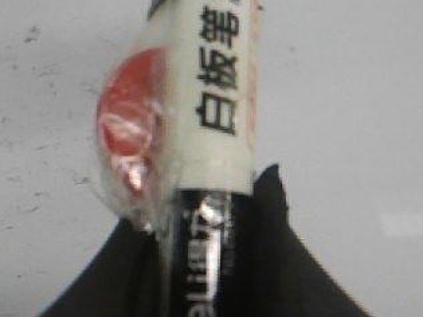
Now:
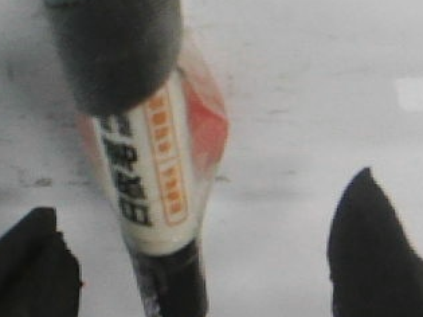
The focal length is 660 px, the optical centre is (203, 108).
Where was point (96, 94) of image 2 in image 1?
moved
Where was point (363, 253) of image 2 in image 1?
on the gripper
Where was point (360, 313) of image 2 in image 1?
on the gripper
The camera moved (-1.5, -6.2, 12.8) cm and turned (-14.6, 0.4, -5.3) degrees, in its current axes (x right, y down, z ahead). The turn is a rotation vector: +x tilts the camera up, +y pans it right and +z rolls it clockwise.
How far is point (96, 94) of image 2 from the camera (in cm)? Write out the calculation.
In image 1: it moved, so can't triangulate
Depth ≈ 9.9 cm
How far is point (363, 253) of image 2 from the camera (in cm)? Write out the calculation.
In image 1: it moves with the camera, so can't triangulate
Depth ≈ 9.7 cm
